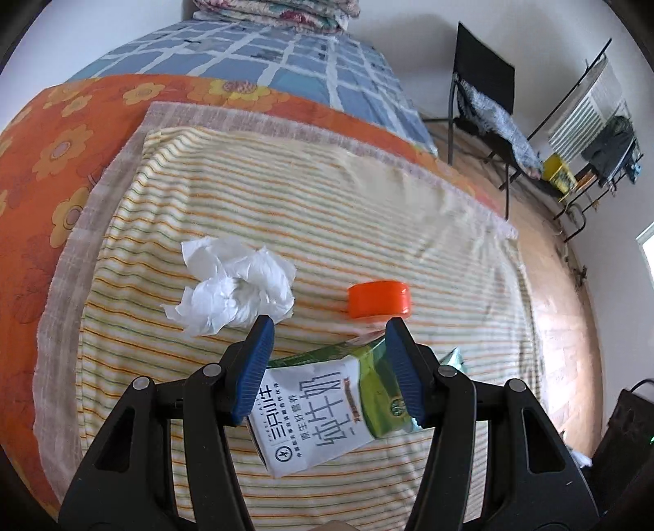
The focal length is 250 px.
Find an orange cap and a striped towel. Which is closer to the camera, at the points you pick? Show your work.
Orange cap: pixel (384, 299), depth ≈ 16.0 cm
Striped towel: pixel (350, 218), depth ≈ 24.0 cm
Depths: 16.0 < 24.0
Closer: orange cap
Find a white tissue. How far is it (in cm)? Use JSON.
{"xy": [246, 282], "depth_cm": 14.6}
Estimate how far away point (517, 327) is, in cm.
28.3
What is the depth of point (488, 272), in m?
0.300
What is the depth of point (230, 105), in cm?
28.2
